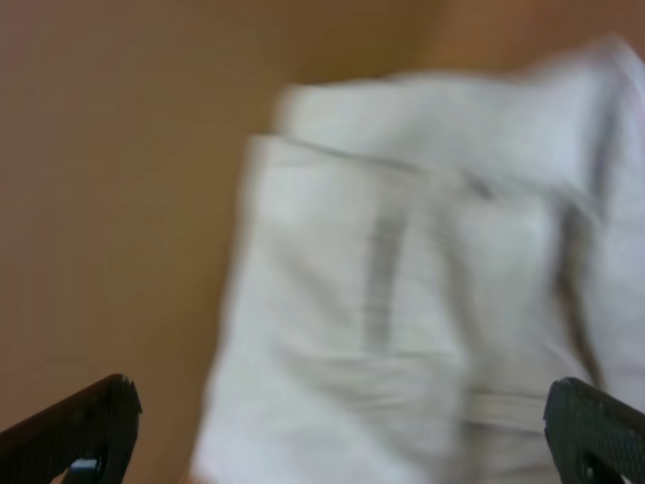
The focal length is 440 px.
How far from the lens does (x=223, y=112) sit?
29.9 centimetres

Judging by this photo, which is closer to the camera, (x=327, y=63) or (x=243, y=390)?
(x=243, y=390)

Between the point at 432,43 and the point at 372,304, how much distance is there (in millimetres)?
201

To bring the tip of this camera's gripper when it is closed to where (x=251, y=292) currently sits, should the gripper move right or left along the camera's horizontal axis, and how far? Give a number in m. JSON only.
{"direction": "left", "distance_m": 0.048}

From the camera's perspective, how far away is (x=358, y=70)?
1.112 feet

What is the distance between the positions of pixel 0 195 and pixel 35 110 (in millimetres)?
51

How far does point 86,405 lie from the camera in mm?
79

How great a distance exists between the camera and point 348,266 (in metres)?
0.23

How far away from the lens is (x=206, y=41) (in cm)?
27.5

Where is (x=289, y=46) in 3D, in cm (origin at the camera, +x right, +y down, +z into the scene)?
(-2.3, -13.7, 30.5)

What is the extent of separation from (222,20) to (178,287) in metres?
0.19

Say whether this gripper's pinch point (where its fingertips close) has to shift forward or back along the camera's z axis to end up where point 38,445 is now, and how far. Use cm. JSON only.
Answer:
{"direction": "back", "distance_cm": 2.8}

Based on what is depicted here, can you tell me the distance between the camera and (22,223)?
0.26 m

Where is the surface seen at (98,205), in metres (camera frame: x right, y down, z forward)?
(-0.140, -0.023, 0.278)

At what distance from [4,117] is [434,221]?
0.754ft

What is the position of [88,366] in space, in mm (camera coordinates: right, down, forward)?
(-167, 89, 317)

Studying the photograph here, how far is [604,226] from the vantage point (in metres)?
0.18

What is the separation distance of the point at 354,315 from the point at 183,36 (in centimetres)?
19.6

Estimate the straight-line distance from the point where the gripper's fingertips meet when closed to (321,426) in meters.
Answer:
0.12

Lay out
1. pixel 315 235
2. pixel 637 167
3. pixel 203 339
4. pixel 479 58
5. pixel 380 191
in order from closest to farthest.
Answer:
1. pixel 637 167
2. pixel 380 191
3. pixel 315 235
4. pixel 479 58
5. pixel 203 339

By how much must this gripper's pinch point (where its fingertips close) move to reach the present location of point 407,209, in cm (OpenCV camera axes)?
(3.9, -5.1, 12.1)

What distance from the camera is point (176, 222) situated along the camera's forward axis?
1.021 ft

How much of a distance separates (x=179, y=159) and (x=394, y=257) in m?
0.17

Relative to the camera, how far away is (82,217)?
0.28 metres

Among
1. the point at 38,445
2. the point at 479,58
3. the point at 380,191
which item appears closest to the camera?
the point at 38,445

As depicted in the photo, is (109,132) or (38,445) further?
(109,132)

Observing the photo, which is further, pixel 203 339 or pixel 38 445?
pixel 203 339
